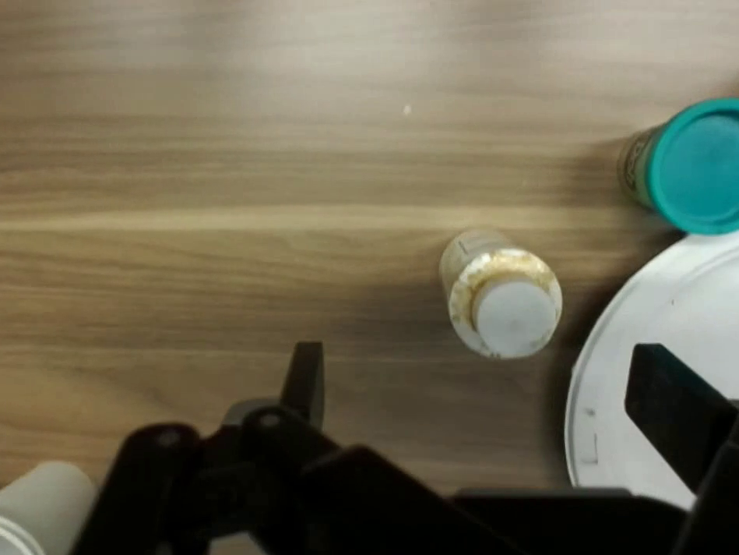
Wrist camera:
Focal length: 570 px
### If a line-scan sensor read this frame column by column starting from the right edge, which would it capture first, the white cap at (514, 312) or the teal-lidded jar? Answer in JSON.
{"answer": "the teal-lidded jar"}

### Scanning the image column by column from right to left, which do you reach first, the white cap at (514, 312) or the teal-lidded jar? Answer in JSON.
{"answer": "the teal-lidded jar"}

### Ranking the objects by how close they appear to the image's bottom edge, closest first, does the teal-lidded jar rank above the white cap at (514, 312)? Answer in JSON.
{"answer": "no"}

### If this image loads line by line from the bottom up, which of the teal-lidded jar or the white cap at (514, 312) appears on screen first? Answer in JSON.
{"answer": "the white cap"}

